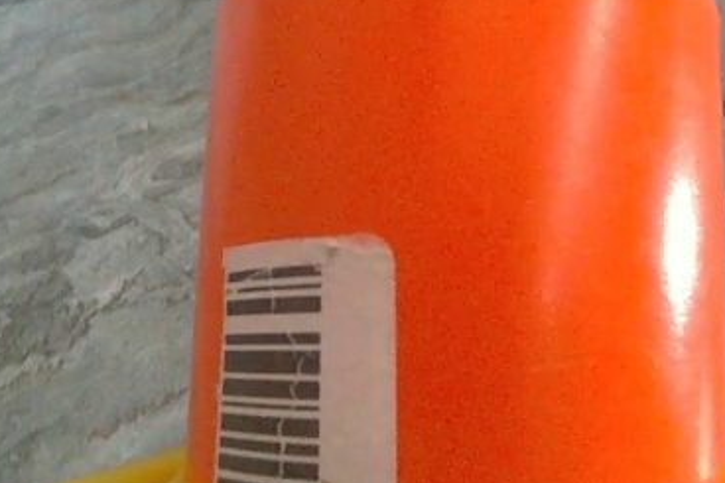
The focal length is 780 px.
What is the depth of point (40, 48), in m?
0.496
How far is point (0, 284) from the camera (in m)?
0.309
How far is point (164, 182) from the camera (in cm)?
39.2
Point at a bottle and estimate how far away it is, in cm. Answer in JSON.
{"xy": [471, 314], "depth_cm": 5.5}
